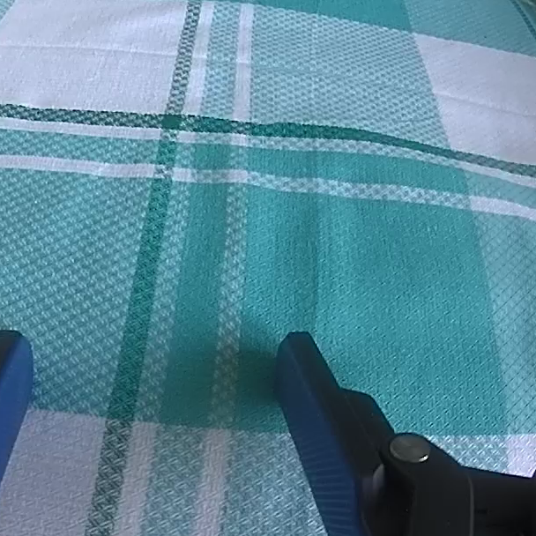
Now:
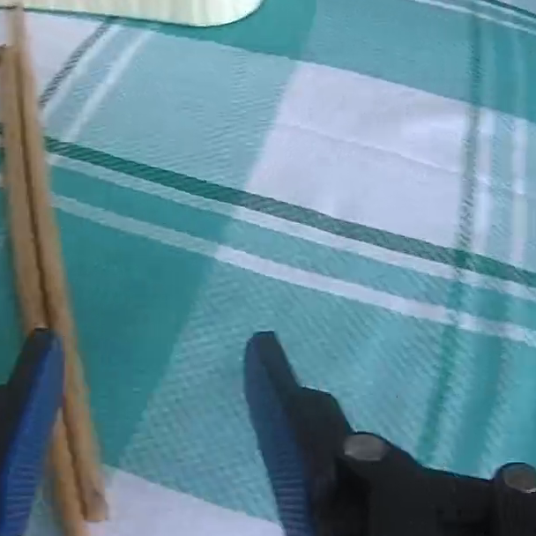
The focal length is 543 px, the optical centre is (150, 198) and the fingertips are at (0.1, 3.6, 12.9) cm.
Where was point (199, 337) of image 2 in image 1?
out of view
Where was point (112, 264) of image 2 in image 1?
out of view
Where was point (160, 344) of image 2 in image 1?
out of view
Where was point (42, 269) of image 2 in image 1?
out of view
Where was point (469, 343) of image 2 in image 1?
[183, 192]
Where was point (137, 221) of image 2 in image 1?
out of view
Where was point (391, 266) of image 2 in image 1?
[92, 138]
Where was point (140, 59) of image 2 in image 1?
out of view
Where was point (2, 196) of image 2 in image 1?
out of view
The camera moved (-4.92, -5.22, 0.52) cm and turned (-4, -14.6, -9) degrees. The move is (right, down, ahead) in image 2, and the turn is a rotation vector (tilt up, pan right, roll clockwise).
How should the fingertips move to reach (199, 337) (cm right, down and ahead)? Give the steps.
Same point in image 1: out of view, so can't triangulate
Depth ≈ 15.6 cm
Right of the camera = (x - centre x) × depth / focal length = (199 - 150) × 15.6 / 543 = 1.4 cm
Down from the camera = (y - centre y) × depth / focal length = (337 - 198) × 15.6 / 543 = 4.0 cm
Offset = (right, down, depth) - fingertips = (1.4, 4.0, 15.6) - (0.1, 3.6, 12.9) = (1.3, 0.4, 2.7) cm
If I closed now, would that point be between the fingertips? no
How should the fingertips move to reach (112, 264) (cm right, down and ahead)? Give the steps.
Same point in image 1: out of view, so can't triangulate
Depth ≈ 17.4 cm
Right of the camera = (x - centre x) × depth / focal length = (112 - 150) × 17.4 / 543 = -1.2 cm
Down from the camera = (y - centre y) × depth / focal length = (264 - 198) × 17.4 / 543 = 2.1 cm
Offset = (right, down, depth) - fingertips = (-1.2, 2.1, 17.4) - (0.1, 3.6, 12.9) = (-1.3, -1.5, 4.5) cm
If I closed now, would that point be between the fingertips? no
